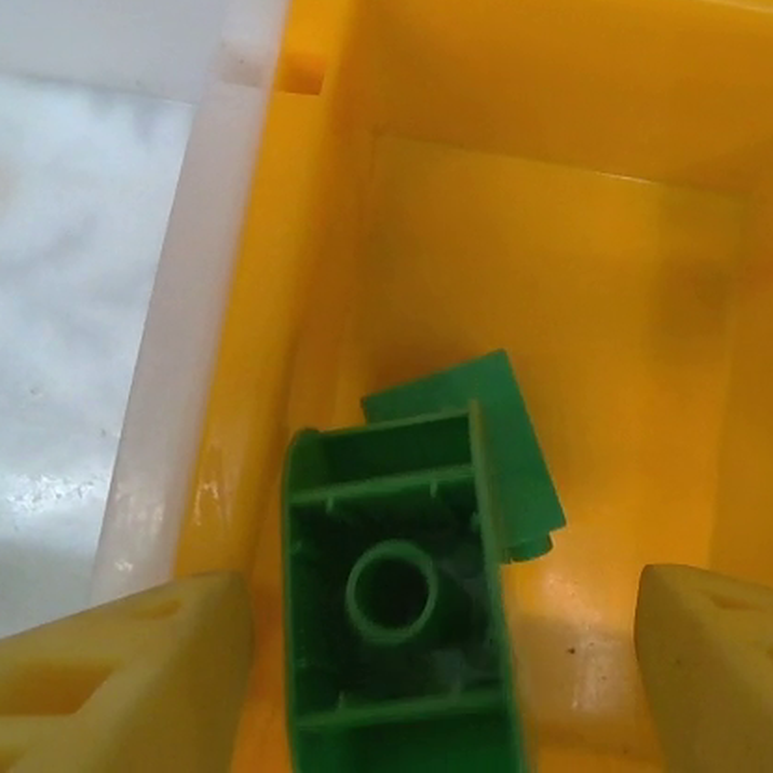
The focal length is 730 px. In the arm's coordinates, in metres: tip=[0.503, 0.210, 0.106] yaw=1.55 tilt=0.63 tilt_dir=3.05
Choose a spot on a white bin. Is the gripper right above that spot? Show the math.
White bin: at (23, 215)
Where the gripper would land: (425, 538)
Gap right in the image ≈ -0.102 m
Gap up in the image ≈ 0.082 m
Image right, in the arm's axes = (cos(yaw), sin(yaw)) = (cos(1.55), sin(1.55)) = (0.021, 1.000)
Image up, in the arm's axes = (-sin(yaw), cos(yaw)) = (-1.000, 0.021)
Move = gap right × image right + gap up × image up = -0.102 × (0.021, 1.000) + 0.082 × (-1.000, 0.021) = (-0.084, -0.100) m
New position = tip + move = (0.503, 0.210) + (-0.084, -0.100) = (0.419, 0.110) m
Distance to move = √((-0.084)² + (-0.100)²) = 0.131 m
Lined up (within 0.02 m)? 0.131 ≥ 0.02, so no
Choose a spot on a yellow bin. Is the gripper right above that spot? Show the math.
Yellow bin: at (617, 103)
Where the gripper would land: (425, 538)
Gap right in the image ≈ 0.041 m
Gap up in the image ≈ 0.093 m
Image right, in the arm's axes = (cos(yaw), sin(yaw)) = (cos(1.55), sin(1.55)) = (0.021, 1.000)
Image up, in the arm's axes = (-sin(yaw), cos(yaw)) = (-1.000, 0.021)
Move = gap right × image right + gap up × image up = 0.041 × (0.021, 1.000) + 0.093 × (-1.000, 0.021) = (-0.092, 0.043) m
New position = tip + move = (0.503, 0.210) + (-0.092, 0.043) = (0.411, 0.253) m
Distance to move = √((-0.092)² + 0.043²) = 0.102 m
Lined up (within 0.02 m)? 0.102 ≥ 0.02, so no
